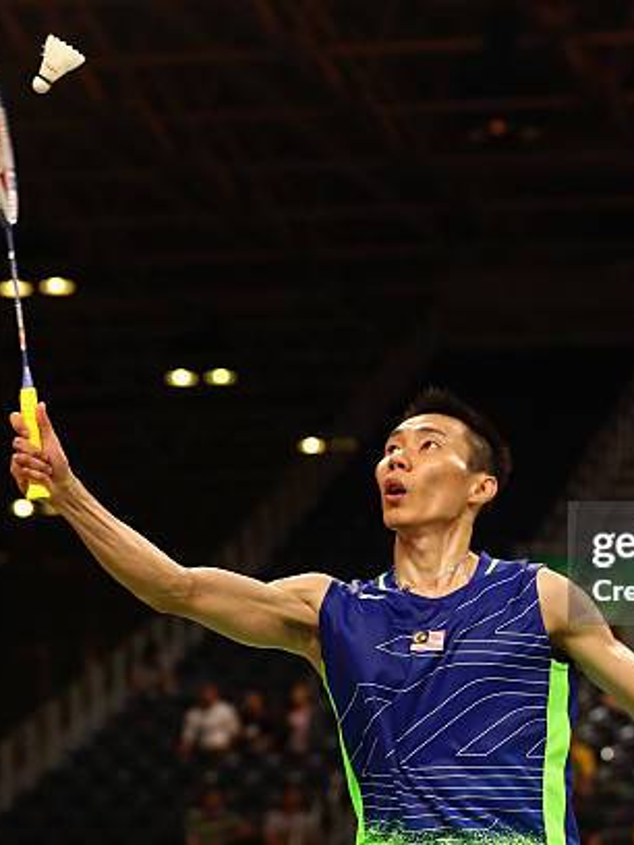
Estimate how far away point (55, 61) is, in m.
5.980
